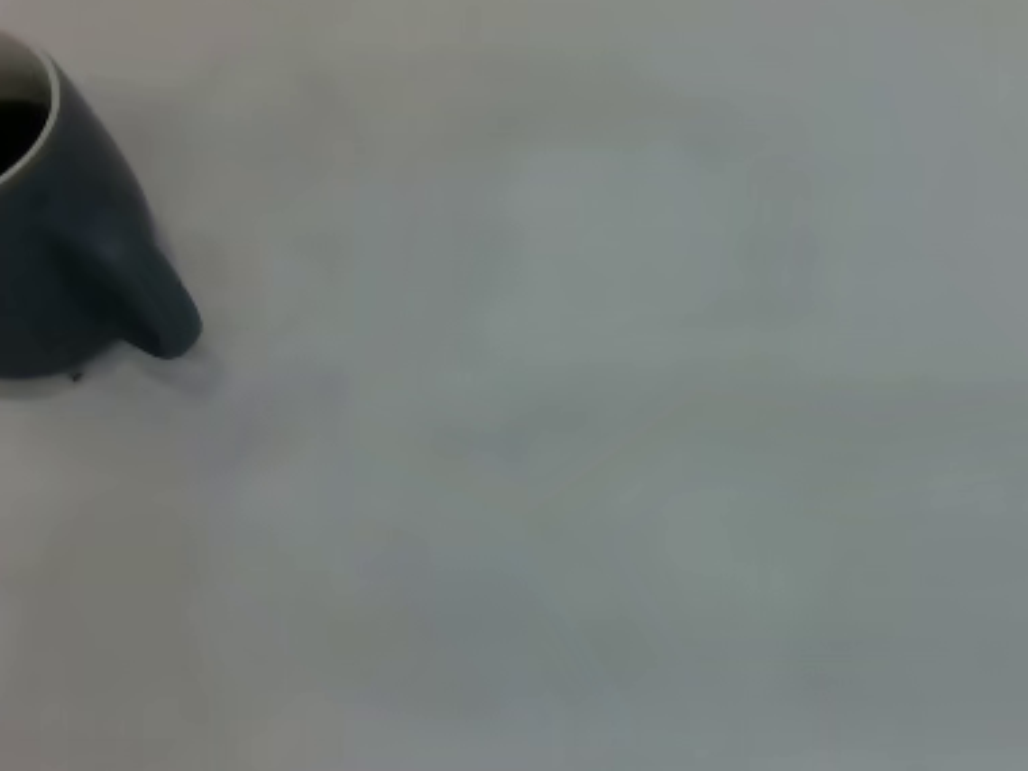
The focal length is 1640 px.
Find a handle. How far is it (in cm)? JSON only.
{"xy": [155, 315], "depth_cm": 52.6}
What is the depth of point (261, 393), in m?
0.538
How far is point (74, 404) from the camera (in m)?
0.535
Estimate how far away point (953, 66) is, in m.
0.607
